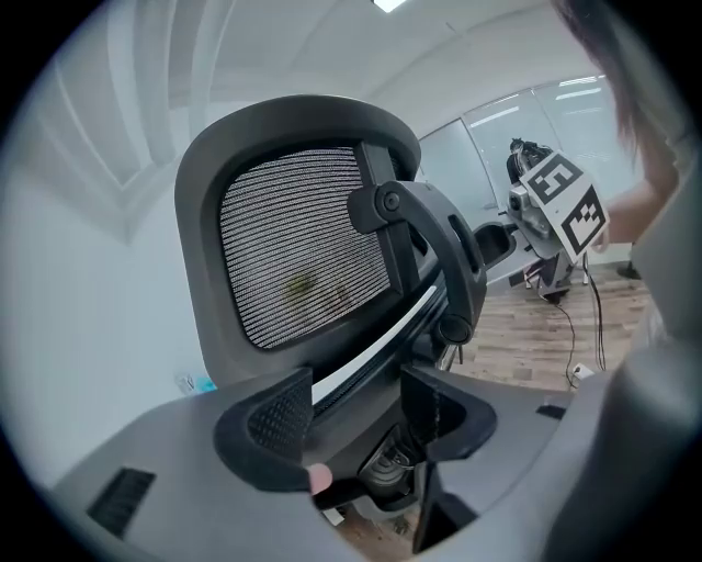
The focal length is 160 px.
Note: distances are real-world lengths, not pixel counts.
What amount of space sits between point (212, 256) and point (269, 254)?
33mm

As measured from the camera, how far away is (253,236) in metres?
0.09

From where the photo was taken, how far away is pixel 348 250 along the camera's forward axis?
0.11 metres

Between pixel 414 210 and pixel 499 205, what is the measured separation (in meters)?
2.60

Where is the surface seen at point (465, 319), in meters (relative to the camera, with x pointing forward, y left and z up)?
(0.094, -0.073, -0.025)

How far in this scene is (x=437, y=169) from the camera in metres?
2.01

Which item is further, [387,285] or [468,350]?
[468,350]

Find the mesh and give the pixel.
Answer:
(303, 258)

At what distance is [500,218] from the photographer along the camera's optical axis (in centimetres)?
167.0

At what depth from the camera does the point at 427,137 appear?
1.89 meters

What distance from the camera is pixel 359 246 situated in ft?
0.37

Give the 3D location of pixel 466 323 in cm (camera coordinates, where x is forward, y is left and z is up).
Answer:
(9.4, -7.4, -2.8)

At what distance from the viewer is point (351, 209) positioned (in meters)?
0.11

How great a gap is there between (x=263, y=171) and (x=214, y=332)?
101 millimetres

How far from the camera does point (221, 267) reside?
0.08 metres

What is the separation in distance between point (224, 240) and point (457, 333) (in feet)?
0.51

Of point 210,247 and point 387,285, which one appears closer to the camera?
point 210,247

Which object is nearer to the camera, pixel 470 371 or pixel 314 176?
pixel 314 176
